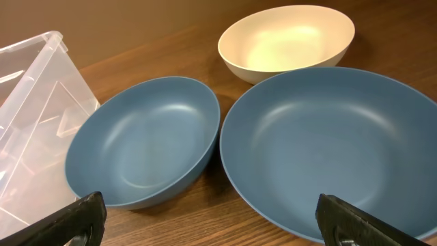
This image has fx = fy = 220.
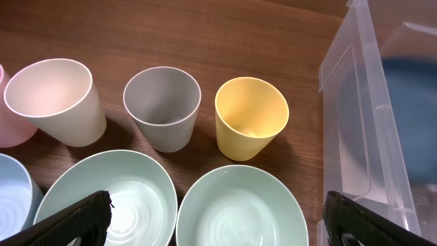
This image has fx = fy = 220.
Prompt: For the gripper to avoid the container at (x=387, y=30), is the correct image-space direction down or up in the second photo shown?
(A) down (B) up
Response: (A) down

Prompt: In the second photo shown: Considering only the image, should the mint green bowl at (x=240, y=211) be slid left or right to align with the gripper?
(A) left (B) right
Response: (A) left

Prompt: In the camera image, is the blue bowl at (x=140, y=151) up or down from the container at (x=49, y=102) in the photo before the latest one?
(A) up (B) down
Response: (B) down

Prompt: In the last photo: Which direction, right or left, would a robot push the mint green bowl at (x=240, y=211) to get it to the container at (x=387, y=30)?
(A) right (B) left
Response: (A) right

